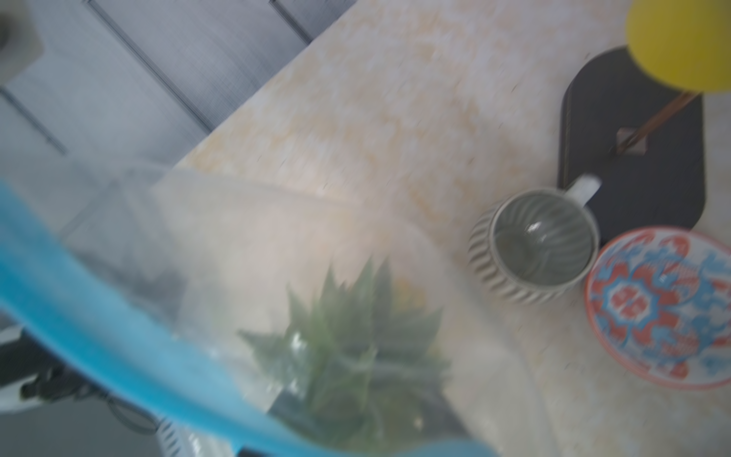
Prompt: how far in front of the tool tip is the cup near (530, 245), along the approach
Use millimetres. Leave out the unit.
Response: 179

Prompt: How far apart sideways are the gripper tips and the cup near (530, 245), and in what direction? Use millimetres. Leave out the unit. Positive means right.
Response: 177

